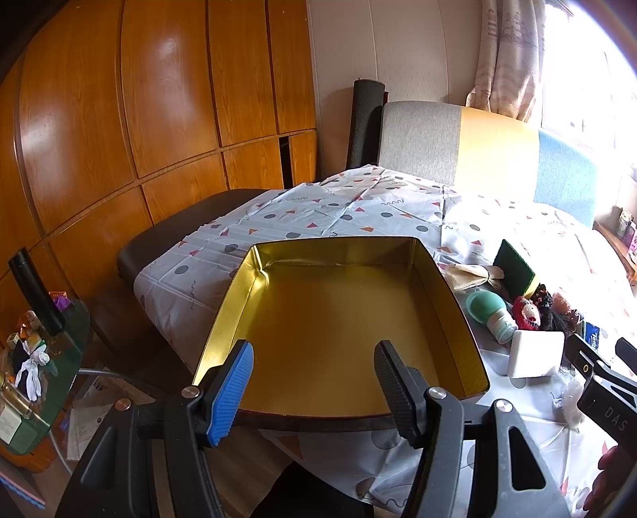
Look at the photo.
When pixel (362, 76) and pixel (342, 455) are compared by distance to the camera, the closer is pixel (342, 455).
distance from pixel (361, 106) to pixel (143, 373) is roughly 163.8 cm
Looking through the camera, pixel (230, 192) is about 86.0 cm away.
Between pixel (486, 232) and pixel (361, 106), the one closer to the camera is pixel (486, 232).
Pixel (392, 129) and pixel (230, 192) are 78.1 cm apart.
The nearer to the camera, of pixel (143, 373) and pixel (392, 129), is pixel (143, 373).
